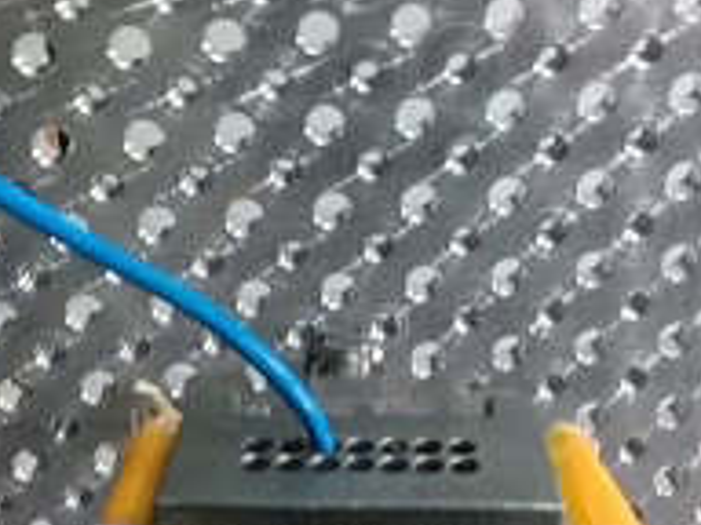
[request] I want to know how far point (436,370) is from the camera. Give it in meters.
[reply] 0.259 meters
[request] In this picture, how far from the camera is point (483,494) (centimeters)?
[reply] 11.5 centimeters
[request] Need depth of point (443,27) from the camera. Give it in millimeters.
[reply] 230 millimeters
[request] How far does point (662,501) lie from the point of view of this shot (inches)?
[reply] 10.8 inches
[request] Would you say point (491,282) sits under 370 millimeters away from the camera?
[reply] yep
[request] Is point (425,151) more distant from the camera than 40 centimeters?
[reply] nope
